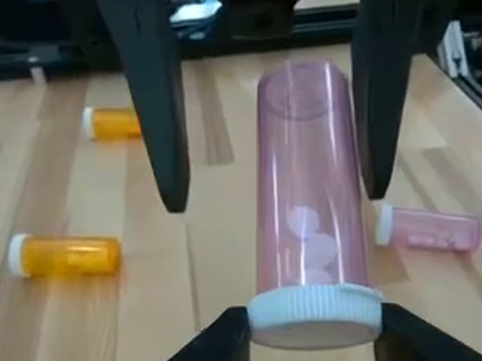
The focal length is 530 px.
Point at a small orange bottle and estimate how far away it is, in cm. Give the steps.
Position in the image: (75, 256)
Endpoints: (8, 254), (118, 254)
Size in pixels = 118 - 8 = 110 px
Real size ≈ 6.7 cm
Distance from the camera = focal length × real size / size in pixels = 530 × 6.7 / 110 = 32.3 cm
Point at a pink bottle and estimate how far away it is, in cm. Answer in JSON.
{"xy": [316, 306], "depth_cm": 9.3}
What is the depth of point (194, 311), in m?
0.308
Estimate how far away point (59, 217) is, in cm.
37.9
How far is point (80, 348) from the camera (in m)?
0.290
